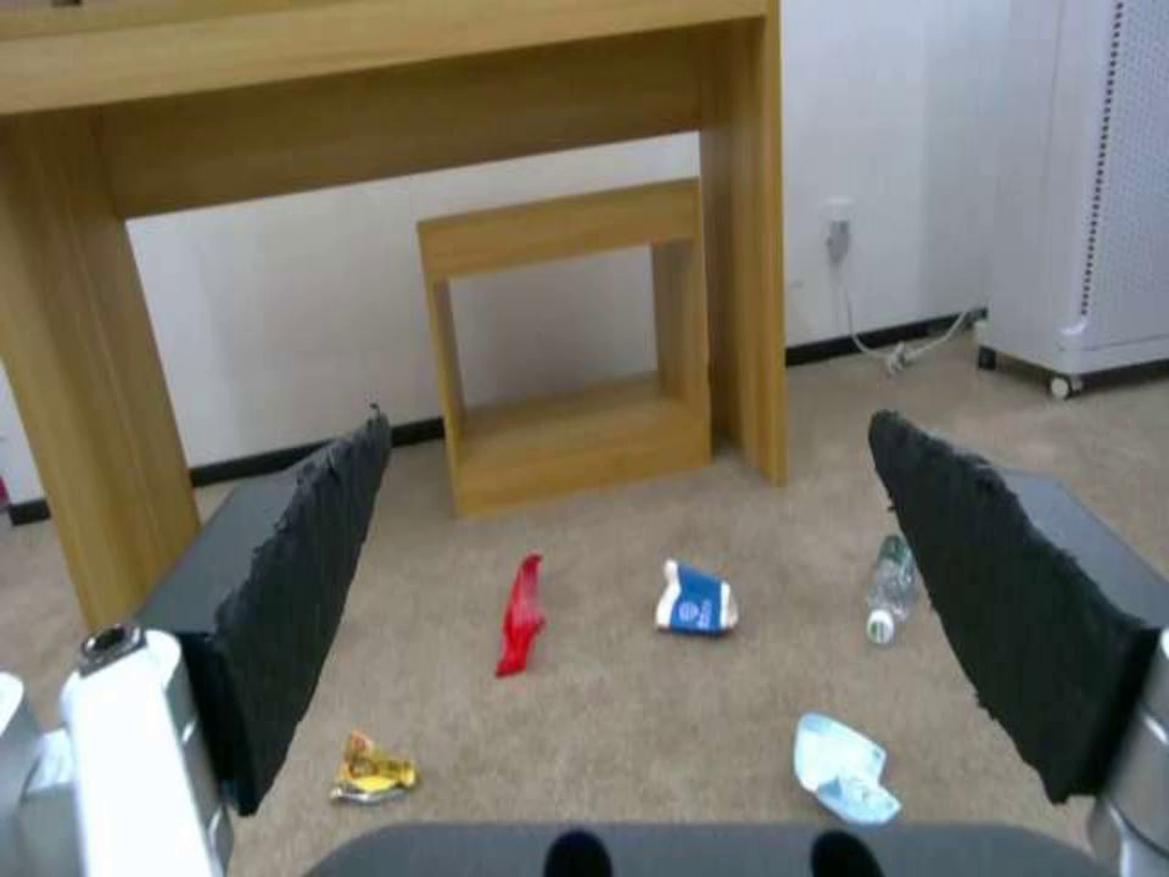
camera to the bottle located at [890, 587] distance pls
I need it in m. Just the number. 0.826
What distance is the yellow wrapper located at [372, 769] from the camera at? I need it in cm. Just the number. 70.1
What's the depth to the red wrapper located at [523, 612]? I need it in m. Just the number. 0.917
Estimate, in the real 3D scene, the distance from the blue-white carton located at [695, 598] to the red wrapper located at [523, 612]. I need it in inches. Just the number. 10.6
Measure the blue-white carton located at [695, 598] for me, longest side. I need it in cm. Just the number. 11.5
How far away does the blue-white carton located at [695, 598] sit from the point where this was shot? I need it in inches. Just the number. 33.8
